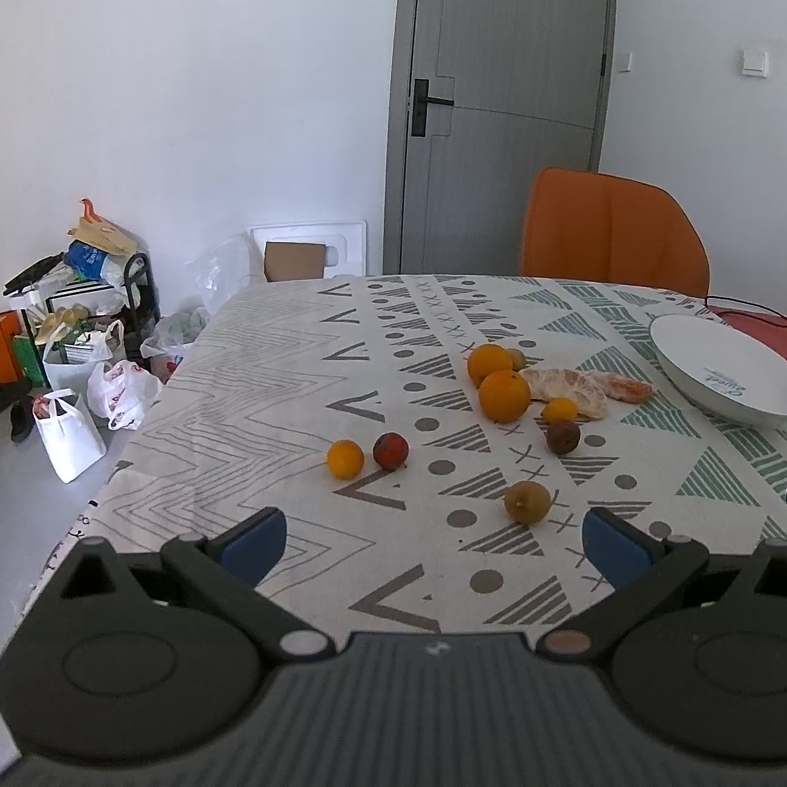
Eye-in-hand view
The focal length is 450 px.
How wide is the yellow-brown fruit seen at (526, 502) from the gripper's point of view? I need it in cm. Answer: About 2.8 cm
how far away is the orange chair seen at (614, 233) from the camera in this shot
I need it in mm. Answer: About 887 mm
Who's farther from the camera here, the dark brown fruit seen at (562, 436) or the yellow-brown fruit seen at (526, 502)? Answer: The dark brown fruit
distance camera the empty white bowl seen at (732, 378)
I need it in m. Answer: About 0.437 m
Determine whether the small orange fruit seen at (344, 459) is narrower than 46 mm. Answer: Yes
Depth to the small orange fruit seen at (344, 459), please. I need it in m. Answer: About 0.281 m
